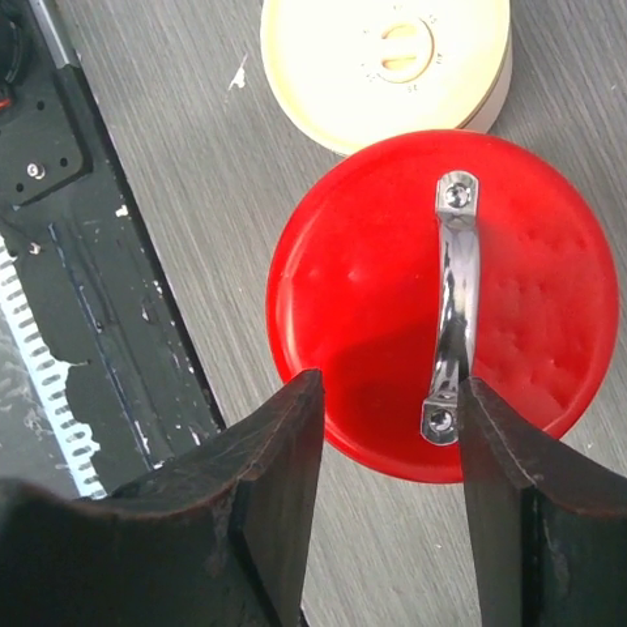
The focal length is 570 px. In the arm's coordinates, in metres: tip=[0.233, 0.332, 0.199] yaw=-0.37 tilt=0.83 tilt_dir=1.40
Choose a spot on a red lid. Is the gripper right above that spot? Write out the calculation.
Red lid: at (354, 277)
Going straight down, the gripper lands at: (397, 381)
Gap right in the picture ~ -0.011 m
Gap up in the picture ~ 0.029 m
Picture right, in the arm's axes = (cos(yaw), sin(yaw)) = (cos(-0.37), sin(-0.37)) = (0.932, -0.362)
Picture up, in the arm's axes = (-sin(yaw), cos(yaw)) = (0.362, 0.932)
Move = gap right * picture right + gap up * picture up = -0.011 * (0.932, -0.362) + 0.029 * (0.362, 0.932) = (0.000, 0.031) m
Goal = tip + move = (0.233, 0.332) + (0.000, 0.031) = (0.233, 0.363) m
Distance to move = sqrt(0.000**2 + 0.031**2) = 0.031 m
Lined up (within 0.02 m)? 0.031 >= 0.02, so no
